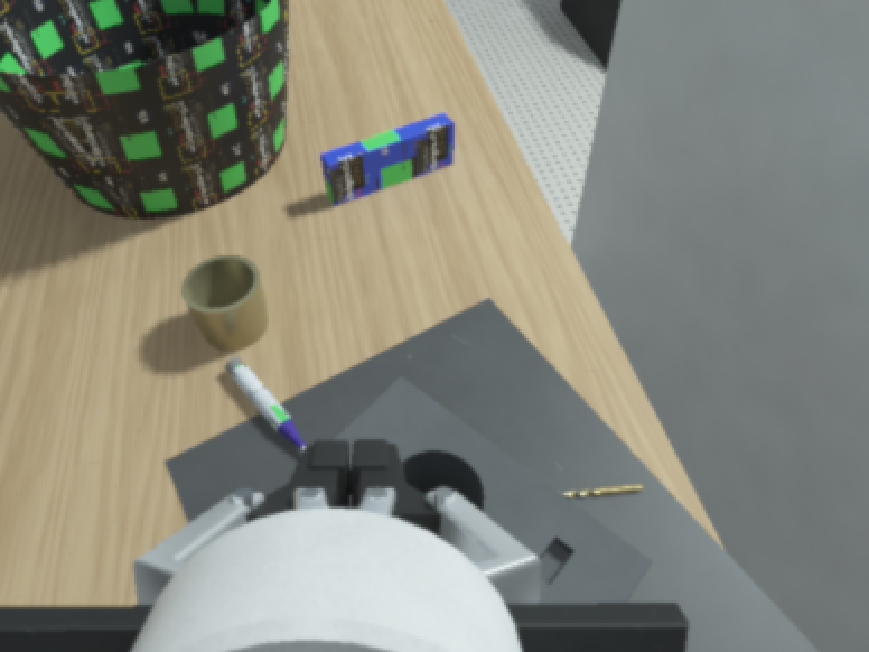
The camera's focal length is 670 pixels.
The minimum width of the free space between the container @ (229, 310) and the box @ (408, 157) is 11.1 centimetres.
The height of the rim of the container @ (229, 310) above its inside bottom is 4.1 centimetres.
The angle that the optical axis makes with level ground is 52 degrees.
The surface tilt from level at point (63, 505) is 0 degrees.
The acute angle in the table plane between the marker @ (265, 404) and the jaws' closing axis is 50 degrees.
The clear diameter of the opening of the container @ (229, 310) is 4.5 centimetres.
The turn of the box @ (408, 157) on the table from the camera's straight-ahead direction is 61 degrees.
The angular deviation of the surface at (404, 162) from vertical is 0 degrees.
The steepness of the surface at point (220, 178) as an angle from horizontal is 78 degrees.
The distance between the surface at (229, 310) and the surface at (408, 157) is 21.3 centimetres.
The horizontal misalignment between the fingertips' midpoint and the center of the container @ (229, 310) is 24.0 centimetres.
